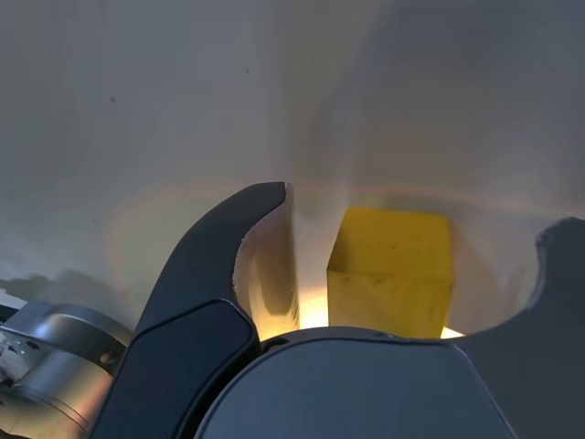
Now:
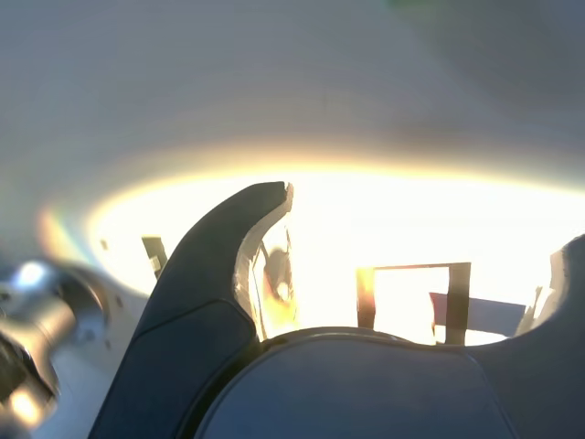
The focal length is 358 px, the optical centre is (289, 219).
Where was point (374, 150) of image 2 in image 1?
out of view
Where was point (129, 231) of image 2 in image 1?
hidden
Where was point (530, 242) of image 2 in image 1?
out of view
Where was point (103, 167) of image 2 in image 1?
hidden
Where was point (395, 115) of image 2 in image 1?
out of view
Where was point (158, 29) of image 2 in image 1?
[373, 106]
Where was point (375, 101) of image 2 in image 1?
out of view
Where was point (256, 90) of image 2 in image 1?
[512, 250]
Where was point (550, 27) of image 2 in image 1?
out of view
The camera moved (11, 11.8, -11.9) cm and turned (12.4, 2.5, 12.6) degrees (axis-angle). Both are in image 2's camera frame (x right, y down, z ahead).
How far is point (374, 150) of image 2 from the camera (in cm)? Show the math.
Same point in image 1: out of view, so can't triangulate
Estimated depth ≈ 26.5 cm
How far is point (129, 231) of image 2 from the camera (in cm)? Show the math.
Same point in image 1: hidden, so can't triangulate
Estimated depth ≈ 33.0 cm
